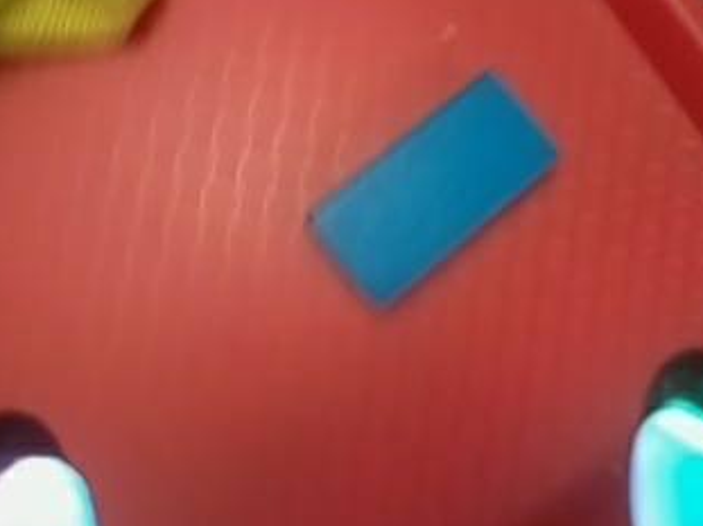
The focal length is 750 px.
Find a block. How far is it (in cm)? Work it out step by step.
Pixel: (435, 188)
Endpoints: (339, 269), (527, 113)
Size in pixels = √((527 - 339)² + (269 - 113)²) = 244 px
Actual size ≈ 6.1 cm
Depth = focal length × actual size / size in pixels = 750 × 6.1 / 244 = 18.8 cm
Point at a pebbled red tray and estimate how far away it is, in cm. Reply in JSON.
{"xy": [256, 418], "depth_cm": 19.2}
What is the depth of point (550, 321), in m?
0.20
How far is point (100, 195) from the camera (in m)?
0.19
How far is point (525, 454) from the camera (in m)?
0.20
